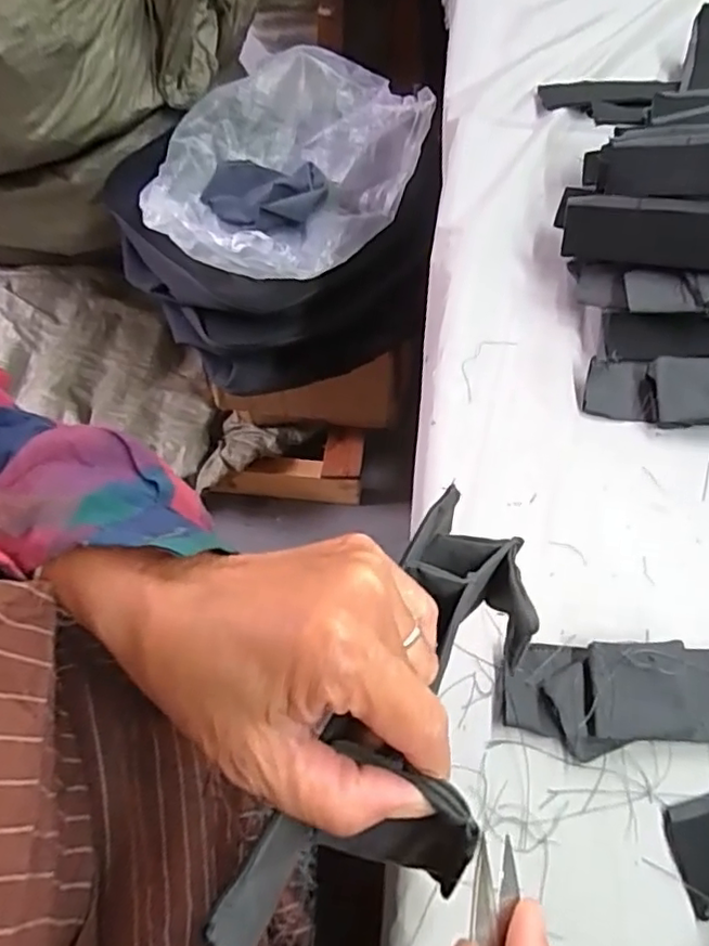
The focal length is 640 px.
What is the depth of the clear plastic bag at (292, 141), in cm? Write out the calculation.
Edge pixels: (174, 127), (396, 213)
True size ≈ 33.9 cm
Size in pixels = √((396 - 174)² + (213 - 127)²) = 238 px
Depth = focal length · true size / size in pixels = 640 · 33.9 / 238 = 91.2 cm
